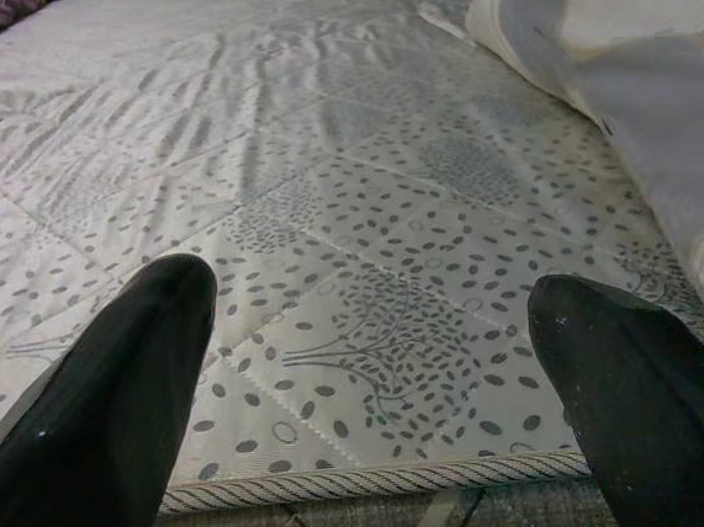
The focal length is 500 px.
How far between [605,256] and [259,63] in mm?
502

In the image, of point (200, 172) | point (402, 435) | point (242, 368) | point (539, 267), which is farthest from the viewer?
point (200, 172)

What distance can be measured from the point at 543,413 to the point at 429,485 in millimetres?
59

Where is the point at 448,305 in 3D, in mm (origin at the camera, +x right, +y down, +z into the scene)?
(51, 23, 269)

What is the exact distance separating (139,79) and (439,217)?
0.481 meters

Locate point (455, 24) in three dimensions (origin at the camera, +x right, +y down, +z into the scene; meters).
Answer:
(0.150, -0.348, 0.719)

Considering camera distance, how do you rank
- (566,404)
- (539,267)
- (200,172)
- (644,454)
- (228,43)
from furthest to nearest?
1. (228,43)
2. (200,172)
3. (539,267)
4. (566,404)
5. (644,454)

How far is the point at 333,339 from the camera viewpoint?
0.834 ft

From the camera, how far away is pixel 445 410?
0.219 m

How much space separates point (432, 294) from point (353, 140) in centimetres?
20.6

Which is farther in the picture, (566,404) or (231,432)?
(231,432)

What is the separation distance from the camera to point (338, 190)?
0.369m

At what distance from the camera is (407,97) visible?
20.05 inches

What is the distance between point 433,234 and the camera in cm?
32.0

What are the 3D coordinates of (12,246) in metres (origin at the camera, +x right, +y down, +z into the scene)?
(-0.236, -0.012, 0.343)

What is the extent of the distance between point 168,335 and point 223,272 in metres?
0.230

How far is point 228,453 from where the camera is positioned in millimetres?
209

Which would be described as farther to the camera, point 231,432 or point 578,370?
point 231,432

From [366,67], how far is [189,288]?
1.854ft

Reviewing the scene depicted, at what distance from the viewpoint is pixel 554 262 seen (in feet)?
0.961

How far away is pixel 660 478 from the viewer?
0.220 ft

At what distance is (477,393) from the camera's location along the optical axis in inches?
8.84

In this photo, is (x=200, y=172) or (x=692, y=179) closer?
(x=692, y=179)
